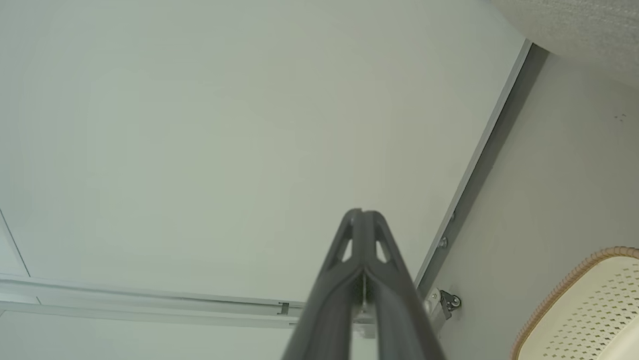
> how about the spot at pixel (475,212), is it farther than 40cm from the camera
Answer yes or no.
Yes
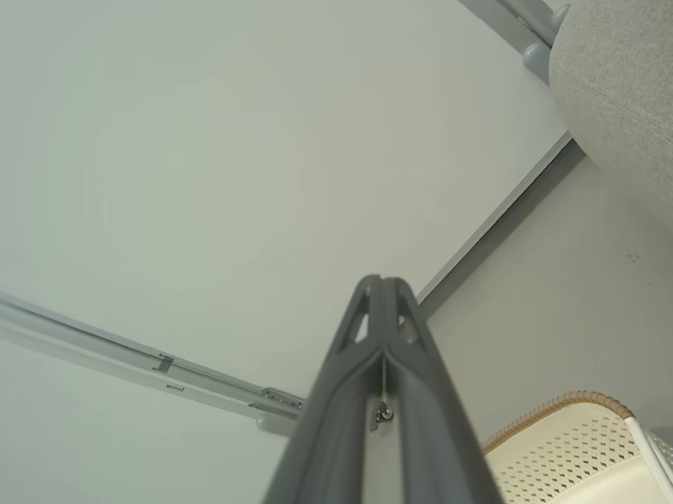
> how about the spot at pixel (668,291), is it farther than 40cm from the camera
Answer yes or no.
Yes
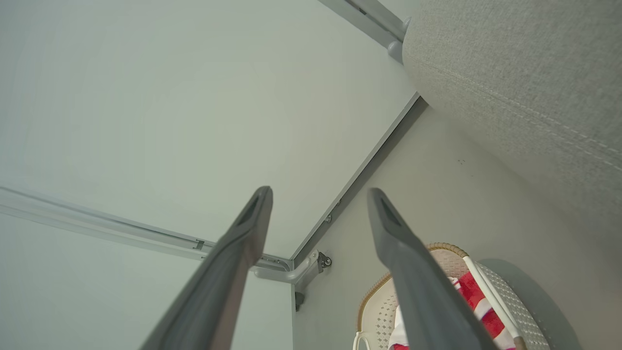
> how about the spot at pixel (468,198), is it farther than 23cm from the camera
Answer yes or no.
Yes
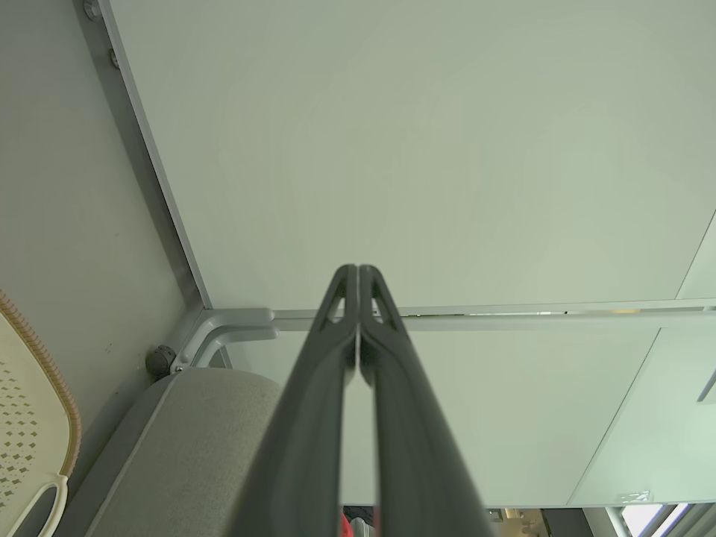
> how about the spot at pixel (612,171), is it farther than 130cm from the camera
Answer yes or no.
No
